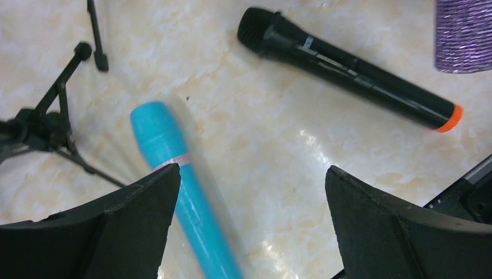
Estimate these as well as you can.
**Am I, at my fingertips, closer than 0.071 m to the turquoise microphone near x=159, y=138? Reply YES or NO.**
NO

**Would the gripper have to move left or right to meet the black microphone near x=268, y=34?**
right

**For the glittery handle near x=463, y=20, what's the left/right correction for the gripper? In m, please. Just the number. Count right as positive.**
+0.122

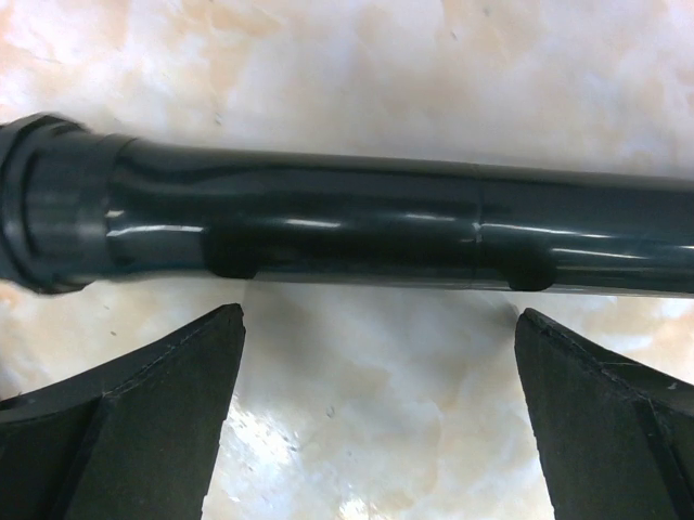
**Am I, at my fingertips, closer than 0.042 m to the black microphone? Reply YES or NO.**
NO

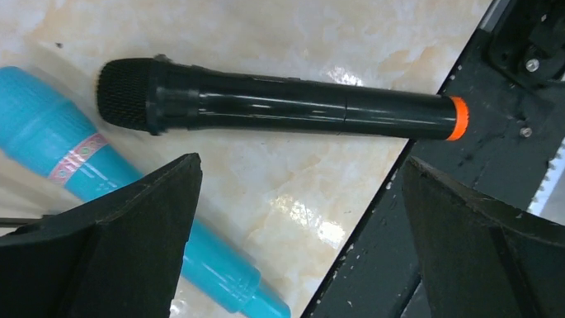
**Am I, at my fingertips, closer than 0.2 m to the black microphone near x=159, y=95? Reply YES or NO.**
YES

